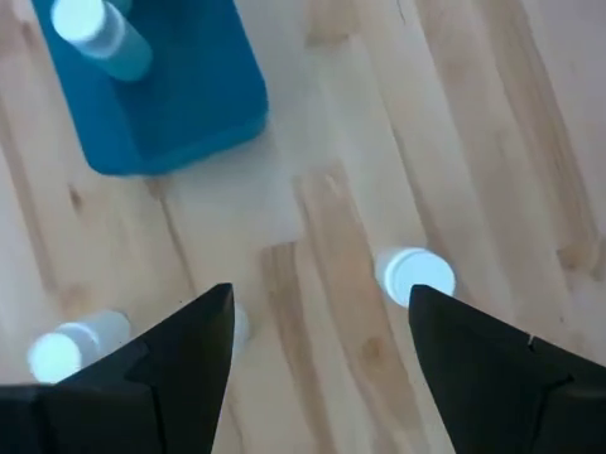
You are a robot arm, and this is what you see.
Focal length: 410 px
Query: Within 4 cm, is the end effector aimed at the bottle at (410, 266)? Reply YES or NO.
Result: NO
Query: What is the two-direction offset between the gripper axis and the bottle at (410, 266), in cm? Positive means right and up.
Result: (8, -6)
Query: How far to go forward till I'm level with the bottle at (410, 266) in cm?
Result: 16
